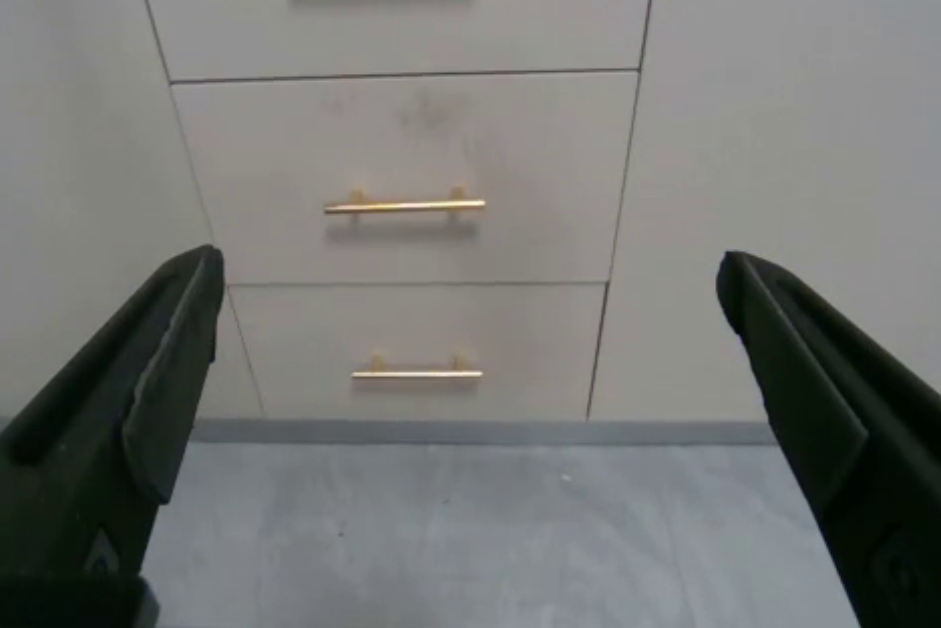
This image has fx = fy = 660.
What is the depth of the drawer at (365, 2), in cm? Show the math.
Real size ≈ 39.5 cm
Opposite edges: (149, 2), (646, 2)
Apparent size = 646 - 149 = 497 px
Depth = focal length * real size / apparent size = 660 * 39.5 / 497 = 52.5 cm
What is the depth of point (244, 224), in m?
0.664
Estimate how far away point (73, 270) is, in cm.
72.4
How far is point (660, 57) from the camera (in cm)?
54.3
